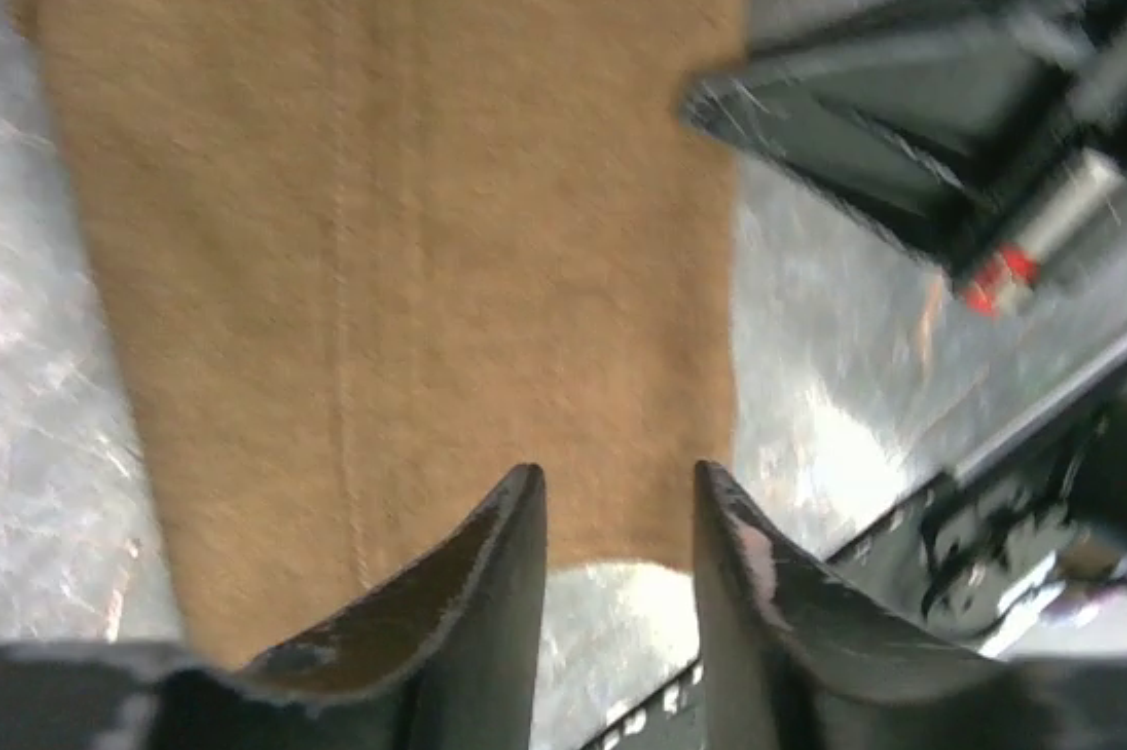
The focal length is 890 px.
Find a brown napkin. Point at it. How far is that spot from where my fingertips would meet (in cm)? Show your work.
Where the fingertips would meet: pixel (615, 480), depth ≈ 14.9 cm
Brown napkin: pixel (373, 56), depth ≈ 21.6 cm
Ahead = object depth − fingertip depth = 21.6 − 14.9 = 6.7 cm
Right of the fingertips ≈ -6.0 cm
Down from the fingertips ≈ -9.5 cm
Total distance = √(ahead² + right² + down²) = √(6.7² + (-6.0)² + (-9.5)²) = 13.1 cm
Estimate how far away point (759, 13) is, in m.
0.265
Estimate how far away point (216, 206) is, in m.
0.209
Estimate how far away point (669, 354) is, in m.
0.267
